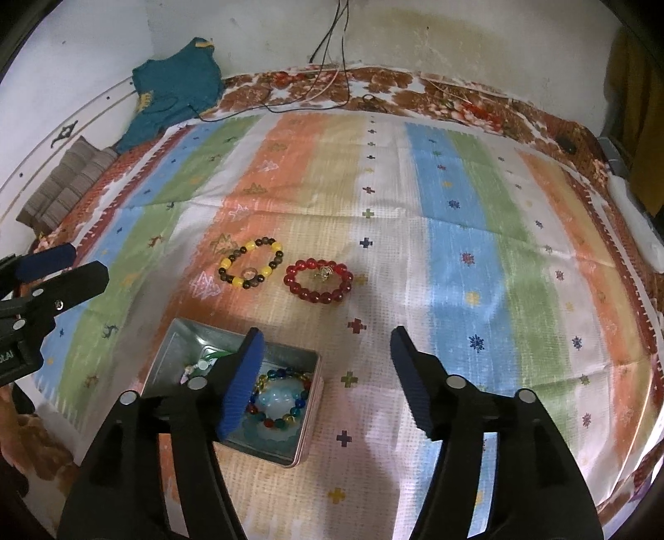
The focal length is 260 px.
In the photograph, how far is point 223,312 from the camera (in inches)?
10.99

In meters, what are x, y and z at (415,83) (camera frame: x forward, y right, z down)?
(0.675, 0.292, -0.653)

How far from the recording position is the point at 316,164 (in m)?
0.443

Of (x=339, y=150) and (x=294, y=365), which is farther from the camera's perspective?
(x=339, y=150)

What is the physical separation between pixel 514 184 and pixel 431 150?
20.4cm

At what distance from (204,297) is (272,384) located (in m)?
0.141

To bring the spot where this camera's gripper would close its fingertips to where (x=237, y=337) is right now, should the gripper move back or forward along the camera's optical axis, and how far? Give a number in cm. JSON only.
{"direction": "forward", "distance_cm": 7.1}

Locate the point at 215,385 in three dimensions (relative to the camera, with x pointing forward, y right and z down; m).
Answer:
(0.074, -0.039, 0.039)

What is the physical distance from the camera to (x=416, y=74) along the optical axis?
69.2 cm

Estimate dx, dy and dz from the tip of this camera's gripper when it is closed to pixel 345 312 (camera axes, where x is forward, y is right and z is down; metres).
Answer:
(0.147, 0.015, 0.008)

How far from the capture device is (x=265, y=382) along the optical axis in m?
0.228

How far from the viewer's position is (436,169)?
436 mm

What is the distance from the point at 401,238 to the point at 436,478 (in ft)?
1.018

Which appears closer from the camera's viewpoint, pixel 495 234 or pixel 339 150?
pixel 495 234

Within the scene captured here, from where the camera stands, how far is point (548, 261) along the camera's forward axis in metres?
0.311

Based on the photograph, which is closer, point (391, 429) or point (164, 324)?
point (391, 429)

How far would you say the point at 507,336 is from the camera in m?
0.249

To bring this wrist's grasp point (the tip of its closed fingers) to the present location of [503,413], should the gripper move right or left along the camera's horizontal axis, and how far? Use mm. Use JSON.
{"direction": "right", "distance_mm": 54}

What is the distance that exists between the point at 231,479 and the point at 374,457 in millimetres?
134

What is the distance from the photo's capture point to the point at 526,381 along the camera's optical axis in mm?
211

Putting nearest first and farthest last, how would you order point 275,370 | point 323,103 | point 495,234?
1. point 275,370
2. point 495,234
3. point 323,103

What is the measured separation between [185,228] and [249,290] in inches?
6.74

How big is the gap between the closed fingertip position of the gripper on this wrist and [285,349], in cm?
7.6

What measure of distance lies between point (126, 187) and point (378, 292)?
2.091 ft

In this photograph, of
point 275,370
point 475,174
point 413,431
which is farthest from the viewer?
point 475,174

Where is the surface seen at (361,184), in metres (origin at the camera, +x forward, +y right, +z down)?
(0.402, 0.050, -0.143)

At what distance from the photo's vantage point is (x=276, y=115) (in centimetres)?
59.3
